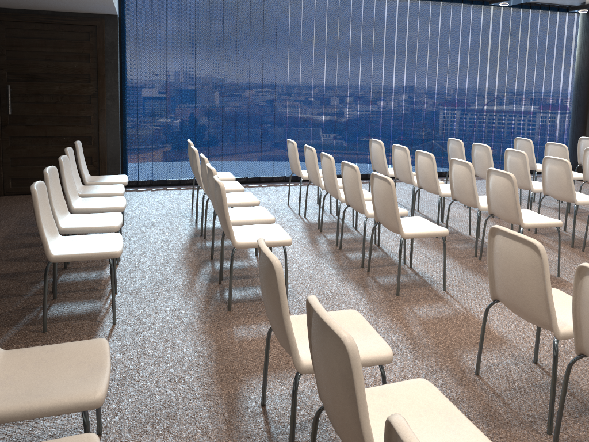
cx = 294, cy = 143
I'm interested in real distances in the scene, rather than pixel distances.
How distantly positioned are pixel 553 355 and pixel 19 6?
6631 mm

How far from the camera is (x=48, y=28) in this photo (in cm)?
666

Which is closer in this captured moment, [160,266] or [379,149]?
[160,266]

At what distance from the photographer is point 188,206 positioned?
252 inches

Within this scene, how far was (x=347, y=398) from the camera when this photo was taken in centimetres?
143

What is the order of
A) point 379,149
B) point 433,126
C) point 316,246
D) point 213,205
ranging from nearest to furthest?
point 213,205
point 316,246
point 379,149
point 433,126

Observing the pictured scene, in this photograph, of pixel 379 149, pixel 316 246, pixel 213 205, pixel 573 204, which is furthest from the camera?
pixel 573 204

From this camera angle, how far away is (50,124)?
6820 millimetres

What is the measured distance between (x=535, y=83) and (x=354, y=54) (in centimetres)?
362

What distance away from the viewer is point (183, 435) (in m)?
2.26

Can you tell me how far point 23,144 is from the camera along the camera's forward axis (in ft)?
22.2

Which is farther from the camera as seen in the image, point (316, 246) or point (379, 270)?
point (316, 246)

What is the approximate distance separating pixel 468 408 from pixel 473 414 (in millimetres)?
41

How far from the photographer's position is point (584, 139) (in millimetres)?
7750

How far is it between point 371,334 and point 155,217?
4.08m

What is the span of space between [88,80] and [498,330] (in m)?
5.87

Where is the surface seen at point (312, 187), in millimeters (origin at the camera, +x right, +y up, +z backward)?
(282, -688, -7844)

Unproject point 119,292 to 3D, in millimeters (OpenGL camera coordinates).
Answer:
(-1307, -1116, -3763)

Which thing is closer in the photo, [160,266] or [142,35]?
[160,266]

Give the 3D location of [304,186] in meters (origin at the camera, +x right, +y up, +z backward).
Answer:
(0.16, -0.68, -7.92)

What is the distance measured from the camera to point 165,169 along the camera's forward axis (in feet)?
24.7

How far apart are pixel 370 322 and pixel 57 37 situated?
561cm

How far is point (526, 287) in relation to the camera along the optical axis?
239cm
